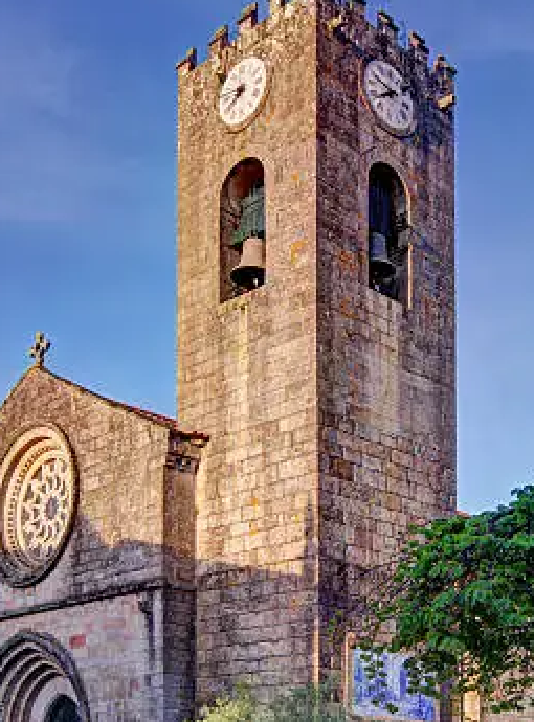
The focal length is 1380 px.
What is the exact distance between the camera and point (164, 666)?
26504 millimetres

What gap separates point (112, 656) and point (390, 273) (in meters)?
9.80

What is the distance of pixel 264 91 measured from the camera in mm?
29184

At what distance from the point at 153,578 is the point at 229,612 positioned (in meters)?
1.75

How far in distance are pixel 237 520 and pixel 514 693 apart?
54.8ft

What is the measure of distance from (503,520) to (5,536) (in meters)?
25.5

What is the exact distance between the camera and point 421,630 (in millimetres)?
9183

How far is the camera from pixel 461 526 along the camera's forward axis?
9.15 meters

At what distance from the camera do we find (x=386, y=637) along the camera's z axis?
2446cm

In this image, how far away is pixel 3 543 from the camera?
3301cm

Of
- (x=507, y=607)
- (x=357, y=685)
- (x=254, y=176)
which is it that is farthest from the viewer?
(x=254, y=176)

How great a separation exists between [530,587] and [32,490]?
83.1 ft

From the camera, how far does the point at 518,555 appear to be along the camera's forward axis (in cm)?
868

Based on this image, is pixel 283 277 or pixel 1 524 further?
pixel 1 524

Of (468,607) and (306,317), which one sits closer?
(468,607)

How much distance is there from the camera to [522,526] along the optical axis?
28.7 feet

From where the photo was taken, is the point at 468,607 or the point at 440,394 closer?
the point at 468,607

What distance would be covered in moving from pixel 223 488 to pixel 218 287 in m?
4.44

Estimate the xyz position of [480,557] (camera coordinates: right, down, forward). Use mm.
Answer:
(1381, 1272, 8831)

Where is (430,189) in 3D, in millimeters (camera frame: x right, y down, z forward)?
(3612, -3793, 30536)

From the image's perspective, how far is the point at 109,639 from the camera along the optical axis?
27.9 metres

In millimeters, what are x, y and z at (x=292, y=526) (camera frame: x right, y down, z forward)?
(469, 3094, 25711)

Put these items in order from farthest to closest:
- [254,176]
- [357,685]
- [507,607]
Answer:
[254,176], [357,685], [507,607]
